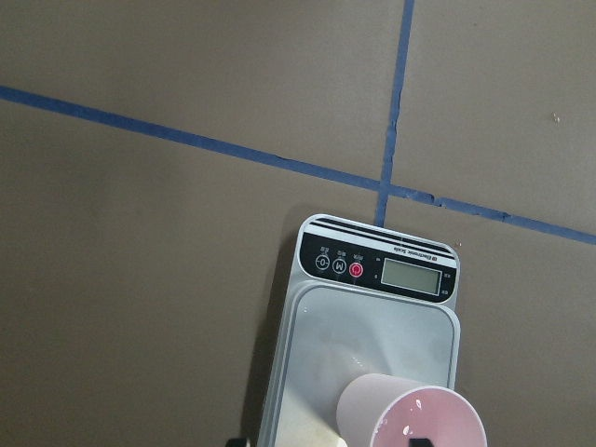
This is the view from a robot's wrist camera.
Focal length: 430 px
Now determine: the spot at pixel (60, 262) or the spot at pixel (435, 206), which is farther from the camera?
The spot at pixel (435, 206).
What is the distance between the camera and the spot at pixel (231, 131)?
Approximately 14.3 in.
Give me the range from the camera to the spot at pixel (527, 56).
Approximately 17.5 in.
Does the spot at pixel (335, 82) sit beyond the 8 in mark from the camera? True or false?
True.
At what distance from the camera does the spot at pixel (157, 256) appear?
Approximately 13.4 in.
